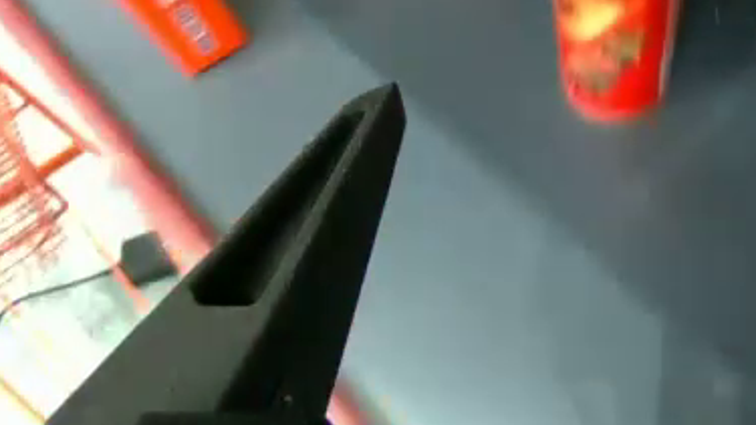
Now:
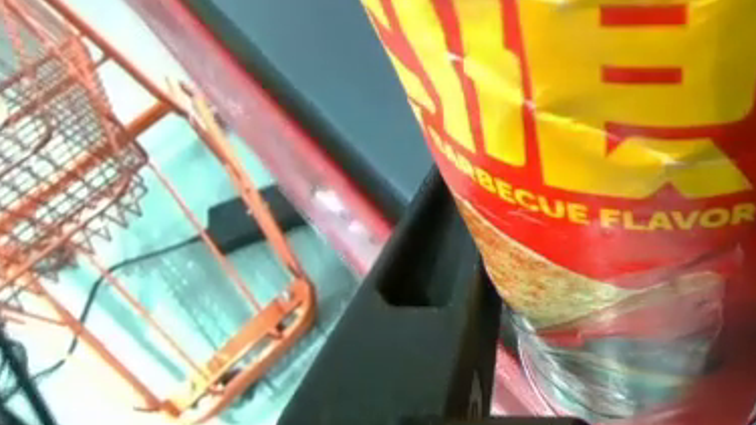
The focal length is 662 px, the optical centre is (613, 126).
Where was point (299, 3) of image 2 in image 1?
[212, 139]
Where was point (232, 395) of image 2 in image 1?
hidden
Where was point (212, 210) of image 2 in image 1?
[126, 244]
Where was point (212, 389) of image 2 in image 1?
hidden
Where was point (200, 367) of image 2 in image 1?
hidden
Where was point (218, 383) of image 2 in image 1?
hidden
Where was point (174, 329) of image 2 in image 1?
[79, 360]
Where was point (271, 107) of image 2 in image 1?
[186, 227]
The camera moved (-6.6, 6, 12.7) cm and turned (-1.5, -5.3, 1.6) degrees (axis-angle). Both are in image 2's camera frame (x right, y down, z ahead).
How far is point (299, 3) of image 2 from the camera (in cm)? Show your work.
In image 1: (212, 139)
Lens distortion: small
With the camera's turn undone = (212, 139) rotated by (1.5, 5.3, -1.6) degrees = (292, 131)
Shift in y = 131 − 3 = 128 px
Pixels from centre = 131 − 126 = 5 px
Depth = (focal length × move down − pixels from centre × move ahead) ÷ shift = (662 × 6 − 5 × 12.7) ÷ 128 = (3972 − 63.5) ÷ 128 = 3908.5 ÷ 128 = 30.5 cm
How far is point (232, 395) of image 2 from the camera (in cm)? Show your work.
In image 1: hidden, so can't triangulate
Depth by eye ≈ 108.2 cm
